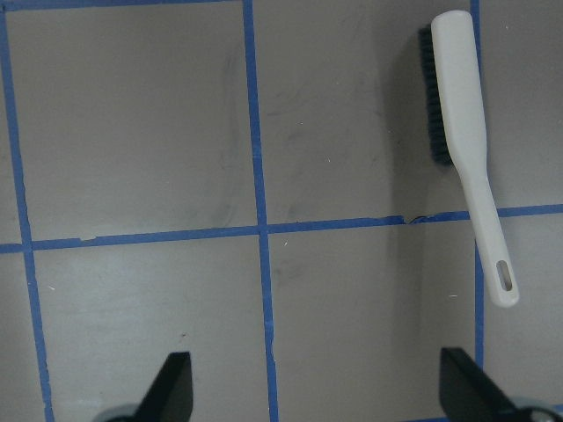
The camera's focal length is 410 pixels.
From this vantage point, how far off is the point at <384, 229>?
44.4 centimetres
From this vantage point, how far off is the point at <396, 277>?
45.0 centimetres
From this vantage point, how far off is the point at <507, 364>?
47.0 centimetres
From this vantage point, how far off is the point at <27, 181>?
41.7 centimetres
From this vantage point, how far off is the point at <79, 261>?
42.9 centimetres
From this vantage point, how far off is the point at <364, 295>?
45.0 centimetres
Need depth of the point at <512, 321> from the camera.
46.4 centimetres
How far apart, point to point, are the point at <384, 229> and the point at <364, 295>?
7.7 centimetres
